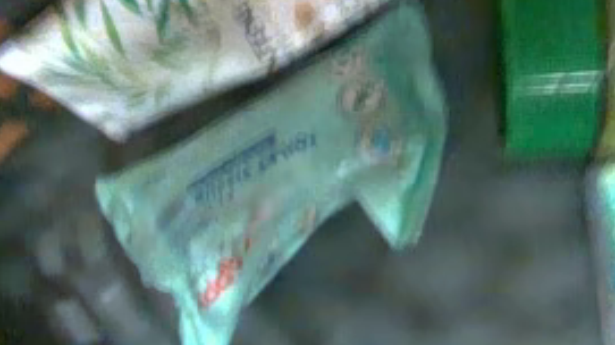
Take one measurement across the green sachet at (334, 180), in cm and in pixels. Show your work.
True span ~ 10.5 cm
Edge pixels: (152, 287), (444, 117)
Span in the image = sqrt((444 - 152)**2 + (287 - 117)**2) = 338 px
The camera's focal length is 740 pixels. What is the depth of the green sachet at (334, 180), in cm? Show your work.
Depth = focal length * true span / span in the image = 740 * 10.5 / 338 = 23.0 cm
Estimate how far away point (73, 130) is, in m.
0.264
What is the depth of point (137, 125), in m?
0.255
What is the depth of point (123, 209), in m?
0.233
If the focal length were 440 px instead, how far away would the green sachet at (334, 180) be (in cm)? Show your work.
Depth = focal length * true span / span in the image = 440 * 10.5 / 338 = 13.7 cm
